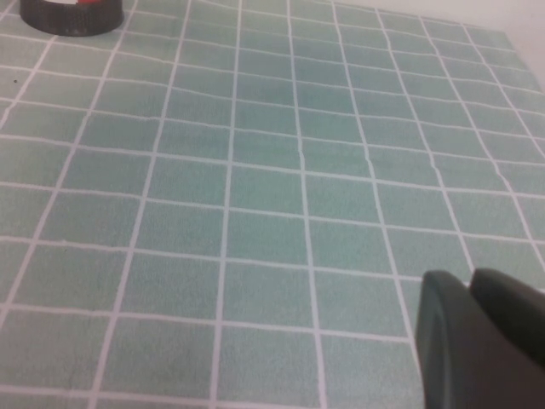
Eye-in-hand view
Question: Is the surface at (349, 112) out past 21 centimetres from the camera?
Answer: Yes.

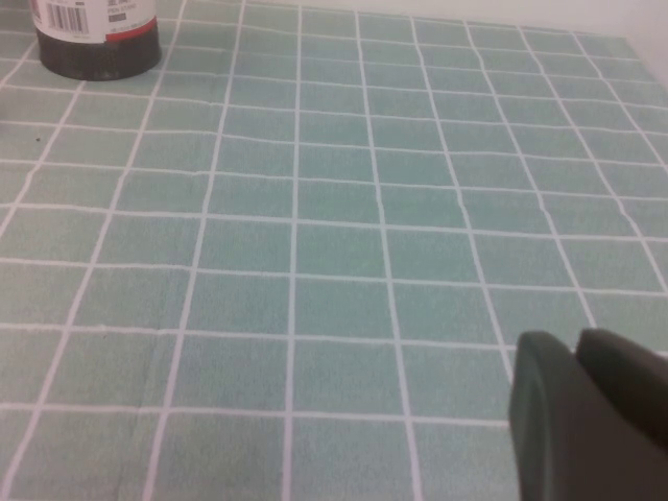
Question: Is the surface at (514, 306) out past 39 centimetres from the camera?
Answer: No.

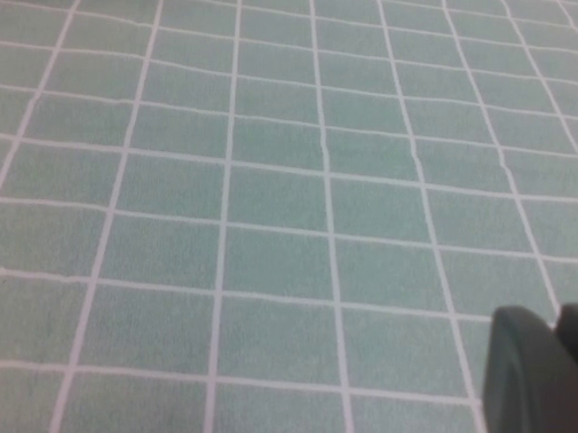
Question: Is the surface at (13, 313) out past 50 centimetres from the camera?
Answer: No.

